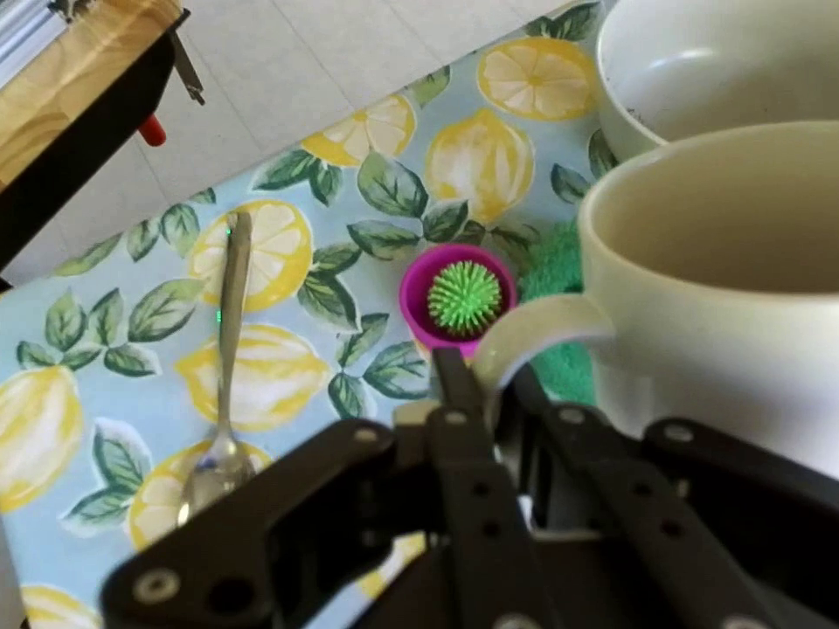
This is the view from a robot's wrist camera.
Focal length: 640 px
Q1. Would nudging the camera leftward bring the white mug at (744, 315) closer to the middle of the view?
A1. no

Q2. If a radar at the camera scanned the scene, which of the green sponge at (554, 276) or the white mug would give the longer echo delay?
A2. the green sponge

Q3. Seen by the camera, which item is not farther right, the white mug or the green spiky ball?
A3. the green spiky ball

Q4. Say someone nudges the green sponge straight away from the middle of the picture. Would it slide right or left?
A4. right

